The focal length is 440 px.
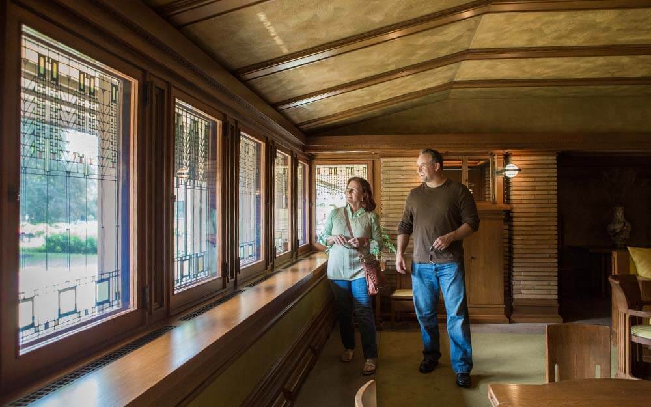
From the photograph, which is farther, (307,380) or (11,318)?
(307,380)

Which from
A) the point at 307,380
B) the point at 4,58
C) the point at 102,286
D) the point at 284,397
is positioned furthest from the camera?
the point at 307,380

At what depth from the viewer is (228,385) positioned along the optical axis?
7.20 feet

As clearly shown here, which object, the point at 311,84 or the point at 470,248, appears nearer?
the point at 311,84

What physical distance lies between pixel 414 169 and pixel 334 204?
45.1 inches

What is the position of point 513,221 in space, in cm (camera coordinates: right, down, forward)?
(241, 23, 561)

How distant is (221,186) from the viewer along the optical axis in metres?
2.89

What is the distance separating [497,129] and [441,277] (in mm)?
3087

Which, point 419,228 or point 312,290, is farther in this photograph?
point 312,290

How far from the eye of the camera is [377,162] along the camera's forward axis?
5.88m

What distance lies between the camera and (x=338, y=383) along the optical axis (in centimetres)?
346

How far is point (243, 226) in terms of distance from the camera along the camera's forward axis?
11.3 ft

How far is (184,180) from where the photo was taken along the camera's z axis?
8.01 feet

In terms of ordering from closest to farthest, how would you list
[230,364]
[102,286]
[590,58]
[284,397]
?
[102,286] < [230,364] < [284,397] < [590,58]

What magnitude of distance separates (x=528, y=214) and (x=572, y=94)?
164 cm

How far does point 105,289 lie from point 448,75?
420 cm

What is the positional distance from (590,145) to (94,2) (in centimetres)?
566

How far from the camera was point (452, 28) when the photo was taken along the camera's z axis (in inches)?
138

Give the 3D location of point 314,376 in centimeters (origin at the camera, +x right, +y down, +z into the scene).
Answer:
(-9, 143, 361)

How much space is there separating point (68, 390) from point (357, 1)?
94.1 inches

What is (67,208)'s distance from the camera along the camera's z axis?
1573 millimetres

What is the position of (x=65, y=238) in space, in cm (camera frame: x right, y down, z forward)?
(-93, 12, 156)

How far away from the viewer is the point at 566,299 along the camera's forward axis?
7.16 m
